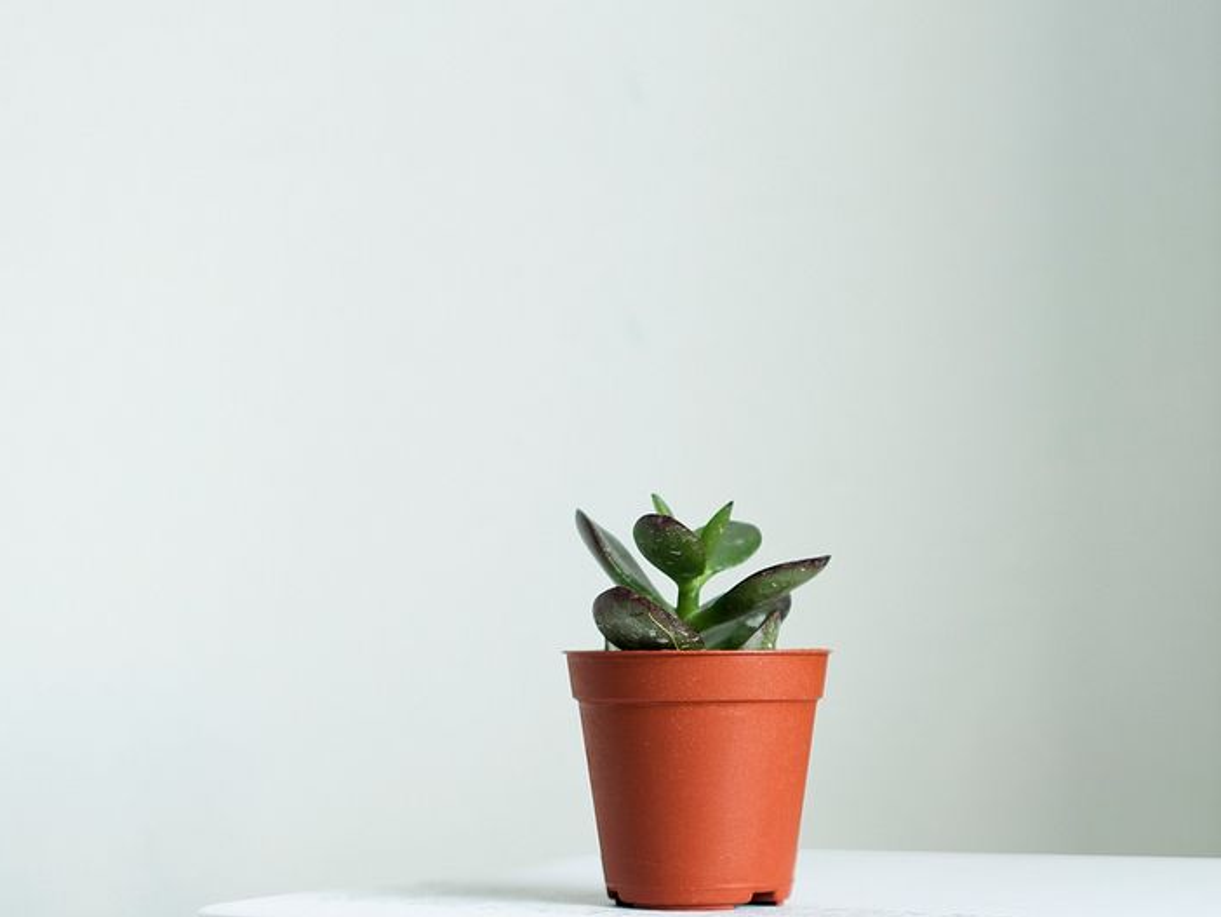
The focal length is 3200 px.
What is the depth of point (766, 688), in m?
0.604
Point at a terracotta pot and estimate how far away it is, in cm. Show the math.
Position in the image: (698, 769)
Edges: (694, 905), (701, 655)
Size in the image = √((701 − 694)² + (905 − 655)²) = 250 px
True size ≈ 4.7 cm
Distance from the camera = focal length × true size / size in the image = 3200 × 4.7 / 250 = 60.2 cm
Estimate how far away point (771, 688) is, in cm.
60.5
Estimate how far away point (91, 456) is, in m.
0.812
